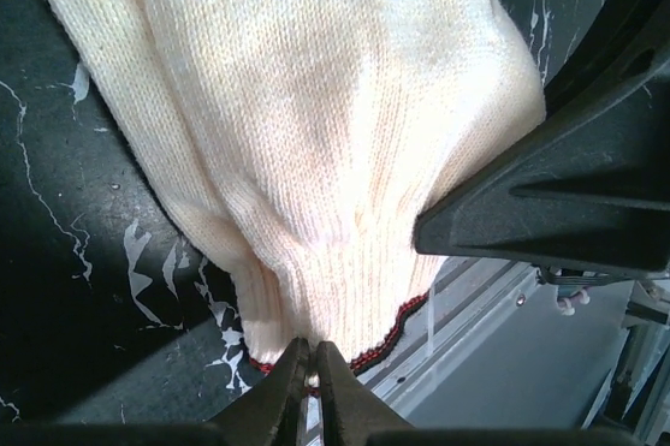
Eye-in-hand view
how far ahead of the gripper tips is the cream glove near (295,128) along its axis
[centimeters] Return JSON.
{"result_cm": 2.3}

